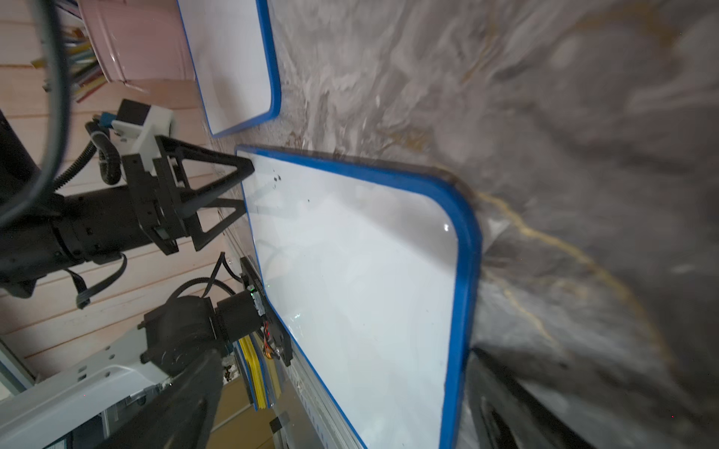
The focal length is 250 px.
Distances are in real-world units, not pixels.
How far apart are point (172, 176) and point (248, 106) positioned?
86 millimetres

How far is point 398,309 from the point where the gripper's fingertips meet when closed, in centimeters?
4.0

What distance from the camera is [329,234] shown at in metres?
0.164

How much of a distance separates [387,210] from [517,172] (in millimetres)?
53

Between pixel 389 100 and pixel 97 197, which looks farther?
pixel 97 197

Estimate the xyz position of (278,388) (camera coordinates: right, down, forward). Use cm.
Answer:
(-14.2, 33.4, 53.7)

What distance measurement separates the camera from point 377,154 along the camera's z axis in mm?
109

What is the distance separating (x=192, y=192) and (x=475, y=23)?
0.737ft

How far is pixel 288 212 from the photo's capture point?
0.706 ft

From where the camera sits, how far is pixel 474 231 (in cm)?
8.0

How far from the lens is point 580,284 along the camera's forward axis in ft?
0.203

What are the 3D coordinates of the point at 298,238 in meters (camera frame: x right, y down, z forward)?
(-0.039, 0.013, 0.212)

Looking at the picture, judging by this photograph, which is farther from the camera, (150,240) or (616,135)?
(150,240)

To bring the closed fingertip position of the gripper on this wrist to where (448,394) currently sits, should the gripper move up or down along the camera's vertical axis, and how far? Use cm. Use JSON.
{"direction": "down", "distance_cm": 1.9}

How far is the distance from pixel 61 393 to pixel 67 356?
1.494 ft

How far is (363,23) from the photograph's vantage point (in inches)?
3.82

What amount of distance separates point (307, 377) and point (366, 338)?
209 millimetres

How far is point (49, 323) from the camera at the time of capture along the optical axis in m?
0.515

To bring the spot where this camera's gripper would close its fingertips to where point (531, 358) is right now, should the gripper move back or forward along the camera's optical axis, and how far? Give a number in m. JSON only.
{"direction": "back", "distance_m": 0.019}

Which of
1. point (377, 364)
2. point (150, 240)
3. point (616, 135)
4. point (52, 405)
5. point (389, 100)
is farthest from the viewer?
point (52, 405)

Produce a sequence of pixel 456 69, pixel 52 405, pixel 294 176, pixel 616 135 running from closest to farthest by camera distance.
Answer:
pixel 616 135 < pixel 456 69 < pixel 294 176 < pixel 52 405

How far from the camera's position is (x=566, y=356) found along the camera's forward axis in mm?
68

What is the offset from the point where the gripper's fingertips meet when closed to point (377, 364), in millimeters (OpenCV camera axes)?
(20, 33, 62)

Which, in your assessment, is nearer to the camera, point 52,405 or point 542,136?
point 542,136

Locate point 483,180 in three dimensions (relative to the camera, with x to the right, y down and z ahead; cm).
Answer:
(4.1, -1.1, 7.5)

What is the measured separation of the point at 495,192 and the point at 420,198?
0.086 ft

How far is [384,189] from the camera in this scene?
0.358ft
